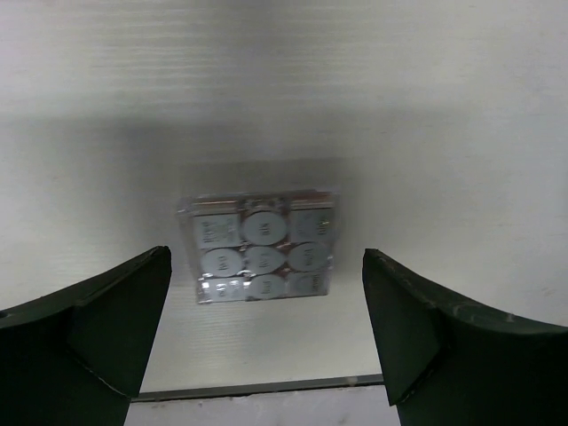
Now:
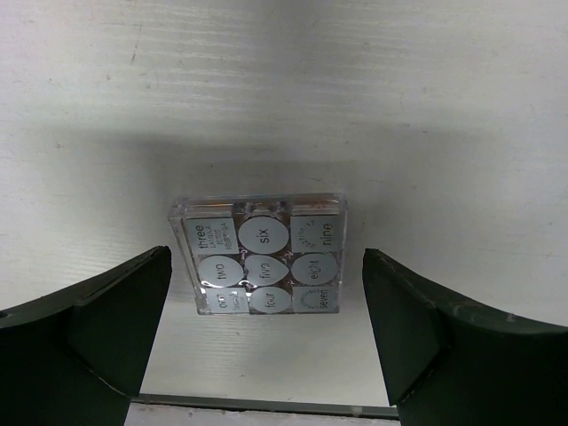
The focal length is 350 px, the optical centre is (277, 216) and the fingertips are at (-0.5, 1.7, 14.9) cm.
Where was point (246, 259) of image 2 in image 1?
[247, 251]
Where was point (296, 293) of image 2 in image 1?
[291, 279]
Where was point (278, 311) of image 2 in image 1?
[273, 296]
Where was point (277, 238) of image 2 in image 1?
[277, 231]
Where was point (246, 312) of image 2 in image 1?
[243, 300]
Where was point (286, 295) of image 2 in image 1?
[281, 281]
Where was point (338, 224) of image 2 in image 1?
[332, 216]
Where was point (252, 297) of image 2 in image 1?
[250, 285]
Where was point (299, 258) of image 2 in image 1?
[295, 248]
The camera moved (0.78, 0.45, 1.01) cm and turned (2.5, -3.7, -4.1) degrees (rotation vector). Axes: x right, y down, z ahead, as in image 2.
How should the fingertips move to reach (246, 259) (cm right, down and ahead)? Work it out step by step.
Match in image 1: (247, 251)
Lens distortion: small
Corrected for the turn = (247, 251) rotated by (-2.5, 3.7, 4.1) degrees = (267, 265)
Disparity in x = 267 - 246 = 21 px
Pixels from centre = 267 - 277 = -10 px
Depth = (focal length * move right - pixels from centre * move ahead) / disparity = (350 * 0.78 - (-10) * 1.01) / 21 = (273 - (-10.1)) / 21 = 283.1 / 21 = 13.5 cm
Right of the camera = (x - centre x) * depth / focal length = (246 - 277) * 13.5 / 350 = -1.2 cm
Down from the camera = (y - centre y) * depth / focal length = (259 - 216) * 13.5 / 350 = 1.7 cm
Offset = (right, down, depth) - fingertips = (-1.2, 1.7, 13.5) - (-0.5, 1.7, 14.9) = (-0.7, 0.0, -1.4) cm
Between the fingers? maybe
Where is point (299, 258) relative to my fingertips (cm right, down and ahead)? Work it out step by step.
Match in image 1: (295, 248)
Lens distortion: small
Corrected for the turn = (295, 248) rotated by (-2.5, 3.7, 4.1) degrees = (315, 266)
Disparity in x = 315 - 299 = 16 px
Pixels from centre = 315 - 277 = 38 px
Depth = (focal length * move right - pixels from centre * move ahead) / disparity = (350 * 0.78 - 38 * 1.01) / 16 = (273 - 38.38) / 16 = 234.62 / 16 = 14.7 cm
Right of the camera = (x - centre x) * depth / focal length = (299 - 277) * 14.7 / 350 = 0.9 cm
Down from the camera = (y - centre y) * depth / focal length = (258 - 216) * 14.7 / 350 = 1.8 cm
Offset = (right, down, depth) - fingertips = (0.9, 1.8, 14.7) - (-0.5, 1.7, 14.9) = (1.4, 0.1, -0.2) cm
Between the fingers? yes
